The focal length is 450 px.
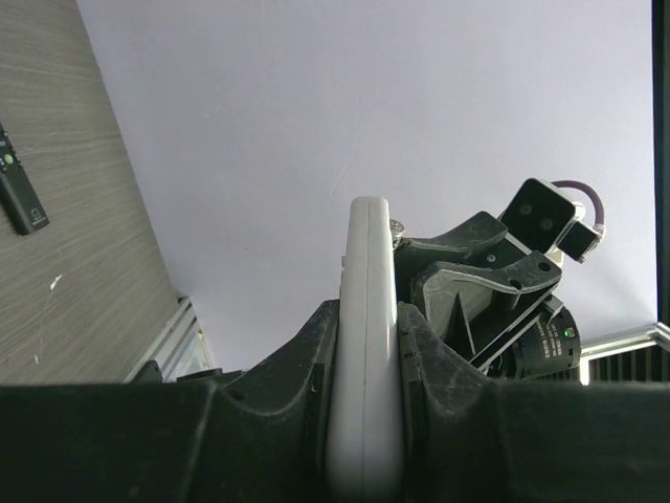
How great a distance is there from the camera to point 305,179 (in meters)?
0.81

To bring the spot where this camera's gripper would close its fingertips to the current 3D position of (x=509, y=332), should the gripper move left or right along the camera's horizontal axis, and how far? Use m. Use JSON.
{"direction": "right", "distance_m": 0.096}

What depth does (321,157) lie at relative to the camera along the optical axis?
80.0 cm

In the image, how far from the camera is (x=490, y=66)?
765 millimetres

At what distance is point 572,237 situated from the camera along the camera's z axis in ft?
0.96

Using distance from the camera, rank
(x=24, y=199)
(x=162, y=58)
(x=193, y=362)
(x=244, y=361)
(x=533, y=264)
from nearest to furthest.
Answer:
(x=533, y=264) → (x=24, y=199) → (x=162, y=58) → (x=193, y=362) → (x=244, y=361)

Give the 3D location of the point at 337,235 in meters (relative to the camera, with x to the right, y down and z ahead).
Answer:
(0.007, -0.030, 0.840)

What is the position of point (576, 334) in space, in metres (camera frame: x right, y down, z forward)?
(0.185, 0.064, 0.330)

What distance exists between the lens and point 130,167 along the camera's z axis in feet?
2.47

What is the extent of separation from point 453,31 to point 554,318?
1.957 feet

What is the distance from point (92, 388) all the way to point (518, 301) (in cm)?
25.5

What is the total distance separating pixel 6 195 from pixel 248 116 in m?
0.40

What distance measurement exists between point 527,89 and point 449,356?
0.82m

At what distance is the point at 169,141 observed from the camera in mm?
781

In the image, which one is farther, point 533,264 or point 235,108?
point 235,108

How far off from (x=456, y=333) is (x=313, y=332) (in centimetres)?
14.8

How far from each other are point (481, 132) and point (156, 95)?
1.822ft

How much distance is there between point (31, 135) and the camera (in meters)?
0.52

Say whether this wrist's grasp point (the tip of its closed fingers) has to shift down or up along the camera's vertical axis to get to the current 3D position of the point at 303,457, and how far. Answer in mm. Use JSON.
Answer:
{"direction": "down", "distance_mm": 17}

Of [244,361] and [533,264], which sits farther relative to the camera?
[244,361]

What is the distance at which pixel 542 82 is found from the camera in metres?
0.77

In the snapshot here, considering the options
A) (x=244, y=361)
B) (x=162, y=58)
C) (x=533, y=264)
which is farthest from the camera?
(x=244, y=361)

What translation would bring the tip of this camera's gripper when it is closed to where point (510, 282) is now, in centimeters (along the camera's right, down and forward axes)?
(8.9, -0.1, 9.8)

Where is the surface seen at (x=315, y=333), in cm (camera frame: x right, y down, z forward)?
(-0.4, 2.0, 11.0)

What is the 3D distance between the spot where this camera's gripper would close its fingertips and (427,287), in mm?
58

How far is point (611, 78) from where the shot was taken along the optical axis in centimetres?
77.5

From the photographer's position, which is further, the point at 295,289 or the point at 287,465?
the point at 295,289
